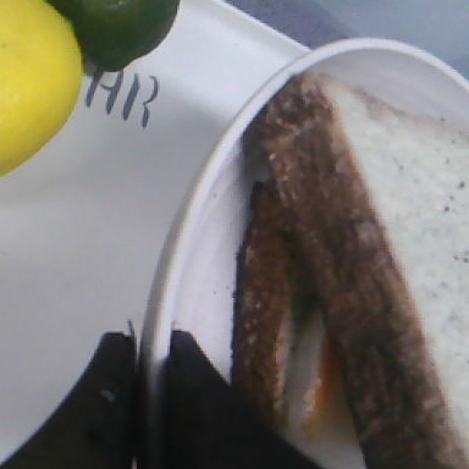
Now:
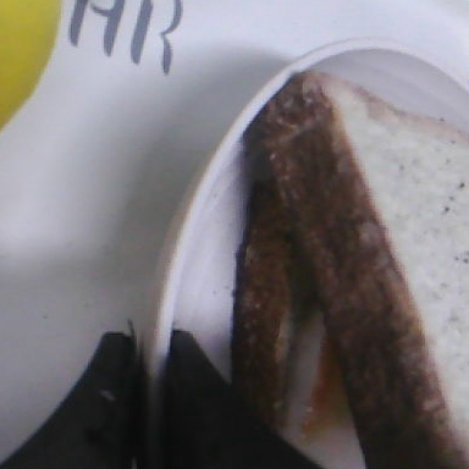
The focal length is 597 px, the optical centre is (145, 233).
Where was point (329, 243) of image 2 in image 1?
moved
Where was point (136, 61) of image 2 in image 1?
[125, 119]
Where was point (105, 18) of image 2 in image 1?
[108, 92]
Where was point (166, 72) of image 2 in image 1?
[144, 127]
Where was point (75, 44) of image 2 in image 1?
[88, 106]
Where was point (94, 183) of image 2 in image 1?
[95, 189]
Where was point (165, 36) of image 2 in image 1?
[146, 104]
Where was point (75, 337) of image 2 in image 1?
[77, 277]
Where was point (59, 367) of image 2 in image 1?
[66, 292]
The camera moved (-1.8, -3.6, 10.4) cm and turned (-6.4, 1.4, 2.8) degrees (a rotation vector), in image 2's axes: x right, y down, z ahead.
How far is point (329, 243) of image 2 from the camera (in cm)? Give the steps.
In image 1: it moved, so can't triangulate
Estimated depth ≈ 13.8 cm
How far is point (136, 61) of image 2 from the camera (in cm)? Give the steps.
In image 1: (125, 119)
Lens distortion: small
Corrected for the turn = (125, 119) rotated by (6.4, -1.4, -2.8) degrees = (102, 49)
Shift in x = 102 - 136 = -34 px
Pixels from centre = 102 - 145 = -43 px
Depth = (focal length · move right - pixels from centre · move ahead) / shift = (597 · (-1.8) - (-43) · 10.4) / (-34) = (-1074.6 - (-447.2)) / (-34) = -627.4 / (-34) = 18.5 cm
